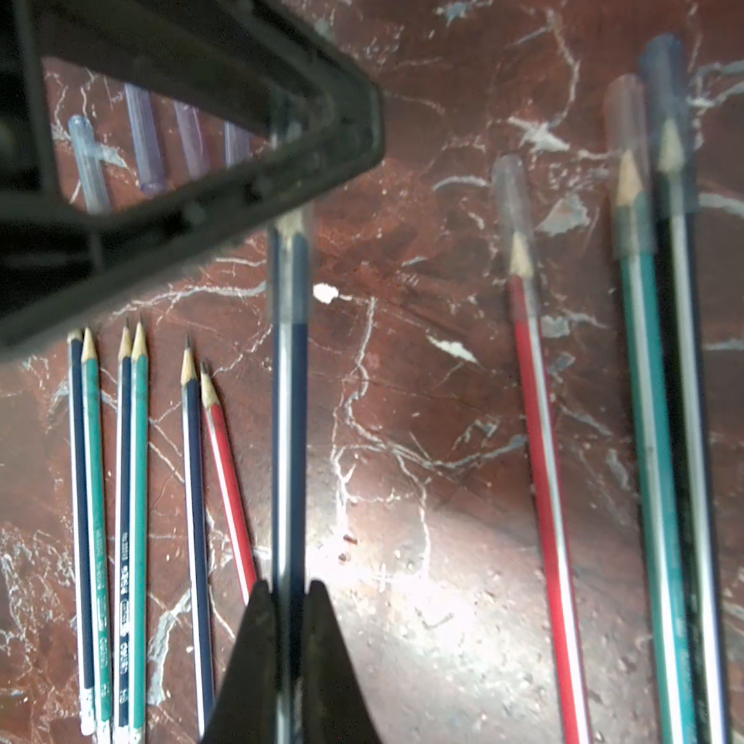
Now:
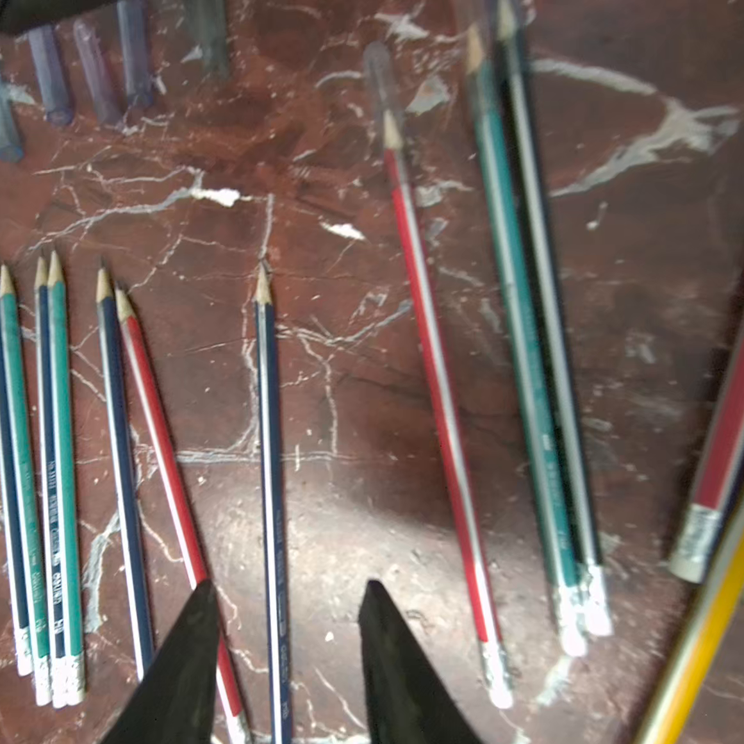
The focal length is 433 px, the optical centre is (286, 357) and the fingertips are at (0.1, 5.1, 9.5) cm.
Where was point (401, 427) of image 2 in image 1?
[501, 569]
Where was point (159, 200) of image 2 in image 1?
[251, 285]
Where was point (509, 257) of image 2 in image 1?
[651, 415]
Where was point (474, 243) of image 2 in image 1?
[605, 387]
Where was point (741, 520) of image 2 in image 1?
out of view
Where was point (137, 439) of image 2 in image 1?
[212, 525]
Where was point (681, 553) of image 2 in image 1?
out of view
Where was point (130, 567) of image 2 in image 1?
[199, 650]
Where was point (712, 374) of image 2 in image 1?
out of view
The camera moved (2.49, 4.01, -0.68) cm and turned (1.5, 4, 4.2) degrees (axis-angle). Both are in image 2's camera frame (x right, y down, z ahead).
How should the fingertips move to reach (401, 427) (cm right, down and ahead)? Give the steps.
Match in image 1: (501, 569)
Lens distortion: small
Corrected for the turn = (501, 569) rotated by (-1.5, -4, -4.2) degrees = (482, 561)
Parallax in y = 561 - 427 = 134 px
Pixels from centre = 561 - 357 = 204 px
Depth = (focal length × move down - pixels from centre × move ahead) / parallax = (433 × 4.01 - 204 × (-0.68)) / 134 = (1736.33 - (-138.72)) / 134 = 1875.05 / 134 = 14.0 cm
Right of the camera ≈ 3.7 cm
Down from the camera ≈ 2.1 cm
Offset = (right, down, depth) - fingertips = (3.7, 2.1, 14.0) - (0.1, 5.1, 9.5) = (3.6, -3.0, 4.5) cm
Is that point where the fingertips would close? no
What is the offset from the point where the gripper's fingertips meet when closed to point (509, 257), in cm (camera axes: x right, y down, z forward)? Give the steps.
Match in image 1: (651, 415)
Lens distortion: small
Corrected for the turn = (651, 415) rotated by (-1.5, -4, -4.2) degrees = (606, 399)
Parallax in y = 399 - 257 = 142 px
Pixels from centre = 399 - 357 = 42 px
Depth = (focal length × move down - pixels from centre × move ahead) / parallax = (433 × 4.01 - 42 × (-0.68)) / 142 = (1736.33 - (-28.56)) / 142 = 1764.89 / 142 = 12.4 cm
Right of the camera ≈ 6.3 cm
Down from the camera ≈ -2.7 cm
Offset = (right, down, depth) - fingertips = (6.3, -2.7, 12.4) - (0.1, 5.1, 9.5) = (6.2, -7.8, 2.9) cm
Is that point where the fingertips would close? no
